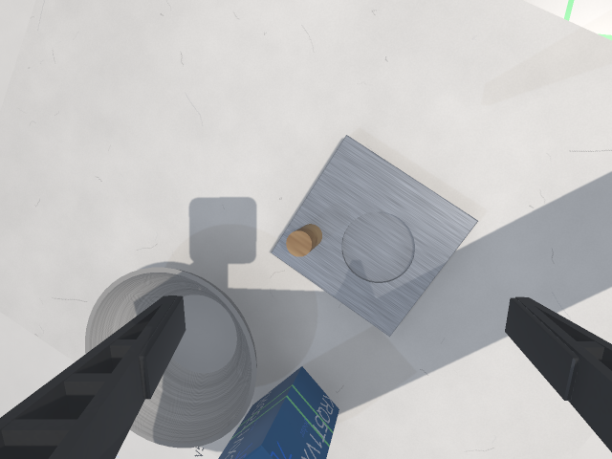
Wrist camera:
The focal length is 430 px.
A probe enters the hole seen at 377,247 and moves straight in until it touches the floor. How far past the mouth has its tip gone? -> 0.3 cm
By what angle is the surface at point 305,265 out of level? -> 0 deg
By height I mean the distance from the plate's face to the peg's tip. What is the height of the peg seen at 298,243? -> 2.8 cm
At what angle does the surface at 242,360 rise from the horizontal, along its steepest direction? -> 54 deg
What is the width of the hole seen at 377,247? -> 3.9 cm
